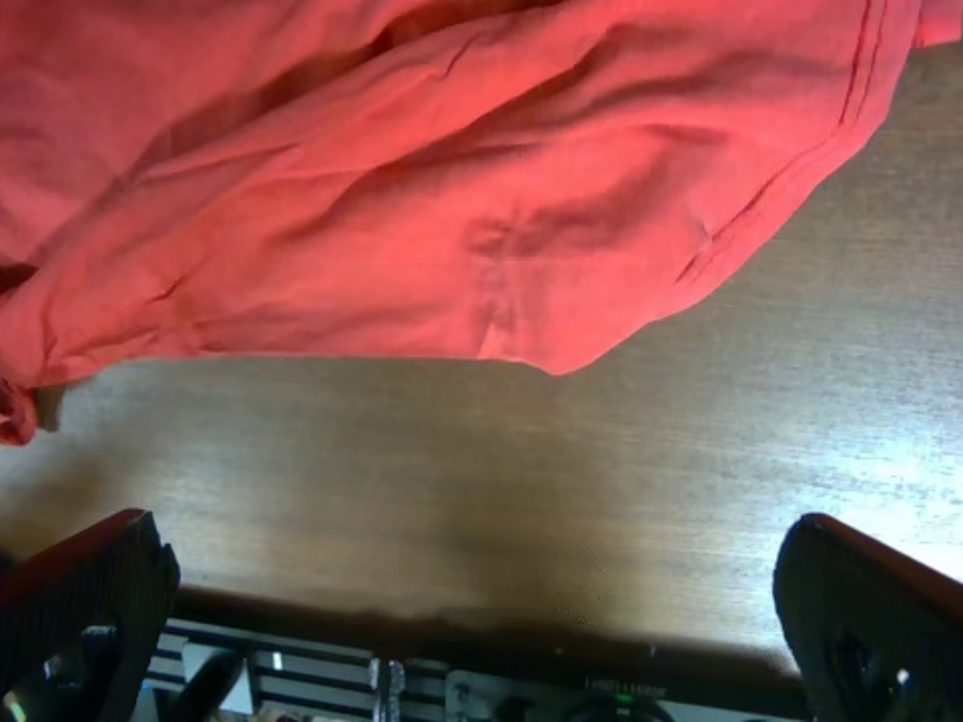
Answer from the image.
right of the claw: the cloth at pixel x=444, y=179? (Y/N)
N
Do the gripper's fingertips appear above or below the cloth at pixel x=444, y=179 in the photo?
below
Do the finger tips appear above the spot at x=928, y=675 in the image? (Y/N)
Y
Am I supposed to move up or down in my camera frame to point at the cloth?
up
